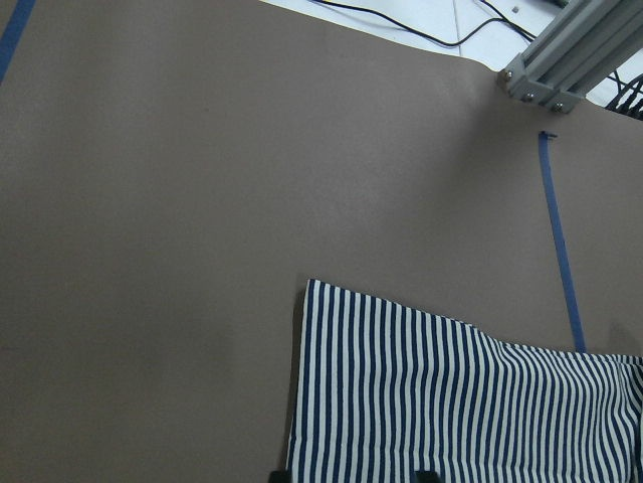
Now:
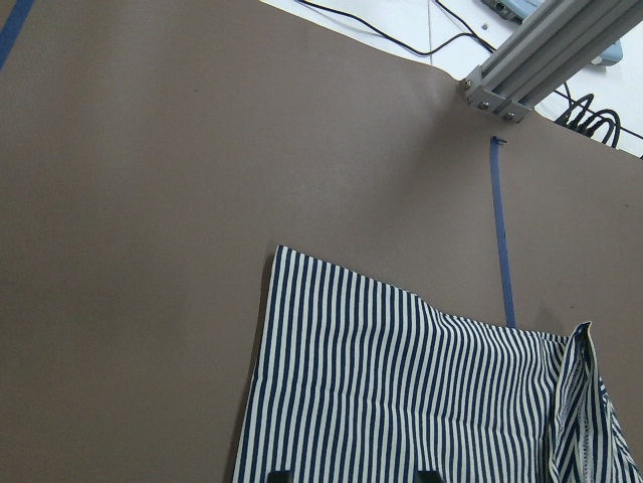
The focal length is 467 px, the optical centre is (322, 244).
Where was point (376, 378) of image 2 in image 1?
[432, 428]
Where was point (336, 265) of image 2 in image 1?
[376, 297]
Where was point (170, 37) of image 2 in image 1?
[175, 53]
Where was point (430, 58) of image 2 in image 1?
[459, 49]
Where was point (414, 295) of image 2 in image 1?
[469, 325]
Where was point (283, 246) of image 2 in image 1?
[315, 279]
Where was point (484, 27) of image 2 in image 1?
[515, 10]
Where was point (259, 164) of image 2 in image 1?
[282, 187]
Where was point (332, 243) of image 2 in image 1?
[369, 270]
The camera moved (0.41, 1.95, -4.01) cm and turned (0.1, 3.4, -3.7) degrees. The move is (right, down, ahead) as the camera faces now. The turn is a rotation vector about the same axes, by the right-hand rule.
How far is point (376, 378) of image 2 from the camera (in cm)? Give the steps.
In image 1: (432, 428)
Lens distortion: small
With the camera's turn undone = (432, 428) rotated by (-0.1, -3.4, 3.7) degrees = (391, 433)
Disparity in y = 433 - 378 = 55 px
Pixels from centre = 433 - 244 = 189 px
Depth = (focal length · move down - pixels from centre · move ahead) / disparity = (467 · 1.95 - 189 · (-4.01)) / 55 = (910.65 - (-757.89)) / 55 = 1668.54 / 55 = 30.3 cm
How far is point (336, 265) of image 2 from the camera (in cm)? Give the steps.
In image 1: (376, 297)
Lens distortion: small
With the camera's turn undone = (376, 297) rotated by (-0.1, -3.4, 3.7) degrees = (345, 300)
Disparity in y = 300 - 265 = 35 px
Pixels from centre = 300 - 244 = 56 px
Depth = (focal length · move down - pixels from centre · move ahead) / disparity = (467 · 1.95 - 56 · (-4.01)) / 35 = (910.65 - (-224.56)) / 35 = 1135.21 / 35 = 32.4 cm
